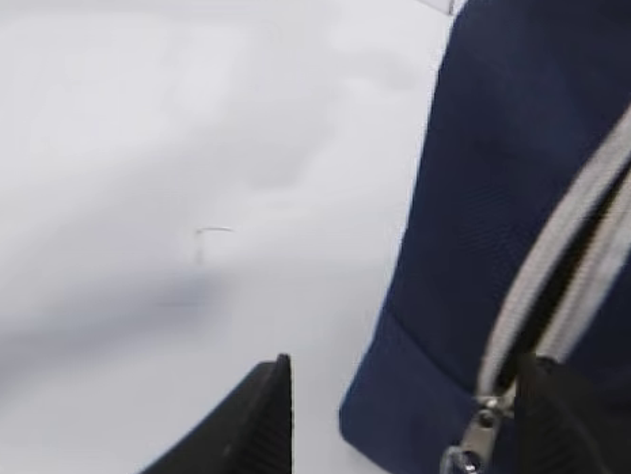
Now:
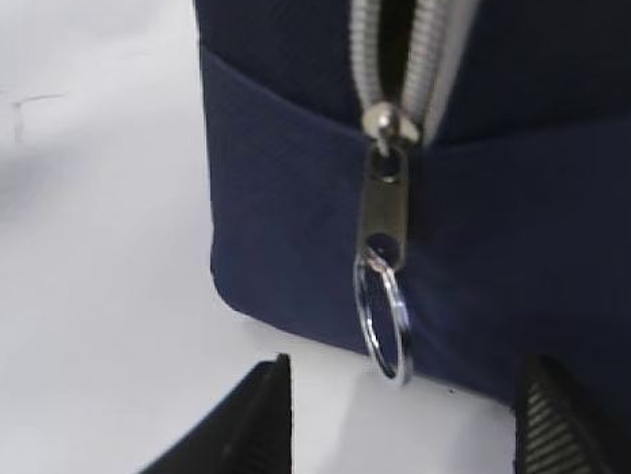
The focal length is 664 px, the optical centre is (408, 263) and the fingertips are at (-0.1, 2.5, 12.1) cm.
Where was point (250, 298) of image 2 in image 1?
[362, 441]
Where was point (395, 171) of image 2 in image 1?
[491, 426]
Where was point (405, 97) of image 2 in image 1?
[505, 395]
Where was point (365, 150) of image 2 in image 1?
[476, 410]
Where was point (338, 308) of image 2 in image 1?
[424, 470]
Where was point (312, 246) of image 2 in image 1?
[420, 430]
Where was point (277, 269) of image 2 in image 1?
[389, 430]
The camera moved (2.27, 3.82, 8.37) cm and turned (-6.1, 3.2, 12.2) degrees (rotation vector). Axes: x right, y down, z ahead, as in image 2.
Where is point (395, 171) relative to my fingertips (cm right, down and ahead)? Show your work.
Match in image 1: (491, 426)
Lens distortion: small
Without the rotation = (491, 426) rotated by (6.1, -3.2, -12.2) degrees = (477, 336)
Parallax in y = 336 - 171 = 165 px
Pixels from centre = 336 - 263 = 73 px
Depth = (focal length * move down - pixels from centre * move ahead) / parallax = (664 * 3.82 - 73 * 8.37) / 165 = (2536.48 - 611.01) / 165 = 1925.47 / 165 = 11.7 cm
Right of the camera = (x - centre x) * depth / focal length = (395 - 408) * 11.7 / 664 = -0.2 cm
Down from the camera = (y - centre y) * depth / focal length = (171 - 263) * 11.7 / 664 = -1.6 cm
From the fingertips = (right, down, depth) - fingertips = (-0.2, -1.6, 11.7) - (-0.1, 2.5, 12.1) = (-0.1, -4.1, -0.4) cm
Would closing now pinch that exact spot? no
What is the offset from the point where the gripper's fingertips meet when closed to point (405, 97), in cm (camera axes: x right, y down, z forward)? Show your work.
Match in image 1: (505, 395)
Lens distortion: small
Without the rotation = (505, 395) rotated by (6.1, -3.2, -12.2) degrees = (484, 304)
Parallax in y = 304 - 97 = 207 px
Pixels from centre = 304 - 263 = 41 px
Depth = (focal length * move down - pixels from centre * move ahead) / parallax = (664 * 3.82 - 41 * 8.37) / 207 = (2536.48 - 343.17) / 207 = 2193.31 / 207 = 10.6 cm
Right of the camera = (x - centre x) * depth / focal length = (405 - 408) * 10.6 / 664 = 0.0 cm
Down from the camera = (y - centre y) * depth / focal length = (97 - 263) * 10.6 / 664 = -2.6 cm
From the fingertips = (right, down, depth) - fingertips = (0.0, -2.6, 10.6) - (-0.1, 2.5, 12.1) = (0.1, -5.1, -1.5) cm
Would closing now pinch that exact spot? no
